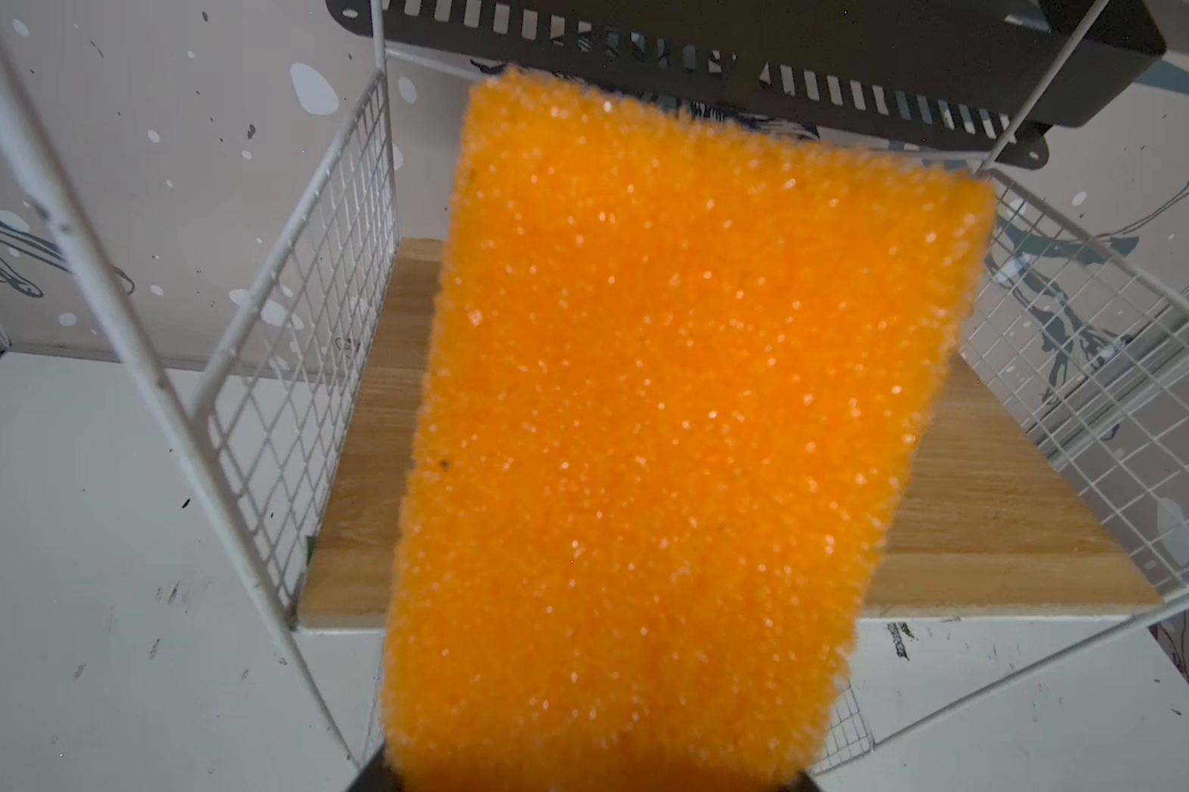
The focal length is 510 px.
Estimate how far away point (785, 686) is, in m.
0.066
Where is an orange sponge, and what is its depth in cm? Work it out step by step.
Pixel: (709, 291)
Edges: (411, 474), (871, 574)
Apparent span = √((871 - 411)² + (574 - 474)²) = 471 px
True span ≈ 5.9 cm
Depth = focal length × true span / apparent span = 510 × 5.9 / 471 = 6.4 cm
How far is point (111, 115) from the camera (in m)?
0.385
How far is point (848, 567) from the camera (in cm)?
6.4
